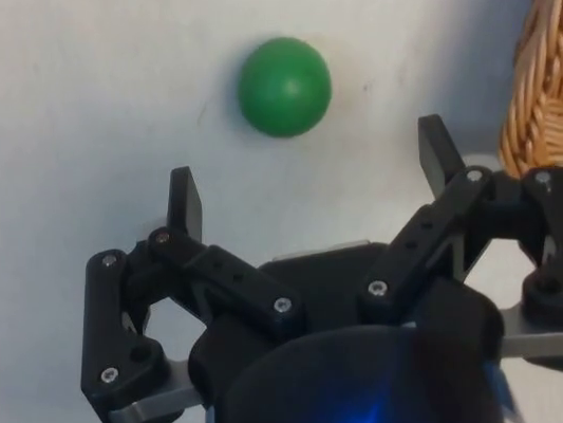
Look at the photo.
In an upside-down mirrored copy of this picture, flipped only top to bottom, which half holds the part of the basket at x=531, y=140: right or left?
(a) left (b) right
b
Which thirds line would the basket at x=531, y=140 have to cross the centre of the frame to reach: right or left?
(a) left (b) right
a
